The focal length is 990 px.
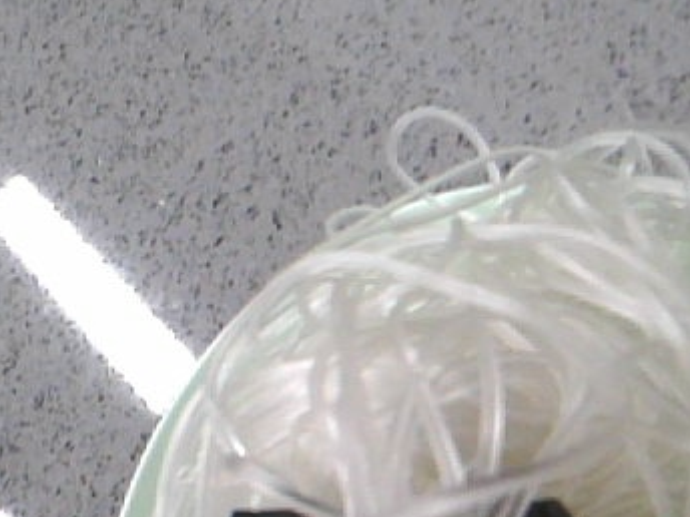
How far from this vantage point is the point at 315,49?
297 millimetres

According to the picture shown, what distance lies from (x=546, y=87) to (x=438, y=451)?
149 millimetres

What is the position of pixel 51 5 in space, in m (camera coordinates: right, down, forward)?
(-0.105, -0.090, 0.365)

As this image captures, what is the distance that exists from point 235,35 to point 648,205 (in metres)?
0.157

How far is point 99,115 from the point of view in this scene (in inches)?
12.95

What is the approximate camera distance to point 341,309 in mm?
174

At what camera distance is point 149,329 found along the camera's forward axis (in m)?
0.282

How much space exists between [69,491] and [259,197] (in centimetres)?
9.7

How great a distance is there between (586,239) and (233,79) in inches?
6.13

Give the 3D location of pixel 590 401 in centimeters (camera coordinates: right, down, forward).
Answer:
(3.8, 2.2, 15.3)

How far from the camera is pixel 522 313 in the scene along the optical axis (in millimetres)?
163

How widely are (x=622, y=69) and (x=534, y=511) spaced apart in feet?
0.547

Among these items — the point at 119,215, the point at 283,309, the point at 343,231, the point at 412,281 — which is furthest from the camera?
the point at 119,215

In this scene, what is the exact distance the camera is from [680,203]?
205 mm

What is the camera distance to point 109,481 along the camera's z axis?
26.6cm

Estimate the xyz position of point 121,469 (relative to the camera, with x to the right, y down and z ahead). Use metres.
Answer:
(-0.060, 0.057, 0.266)

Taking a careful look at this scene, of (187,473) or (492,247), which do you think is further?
(187,473)

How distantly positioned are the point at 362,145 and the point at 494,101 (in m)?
0.039

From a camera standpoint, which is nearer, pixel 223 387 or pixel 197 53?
pixel 223 387

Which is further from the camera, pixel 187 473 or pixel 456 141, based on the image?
pixel 456 141

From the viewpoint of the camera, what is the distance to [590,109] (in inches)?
9.66

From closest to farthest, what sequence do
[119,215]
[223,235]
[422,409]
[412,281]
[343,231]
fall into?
[422,409] < [412,281] < [343,231] < [223,235] < [119,215]

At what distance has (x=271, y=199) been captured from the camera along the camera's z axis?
281 mm
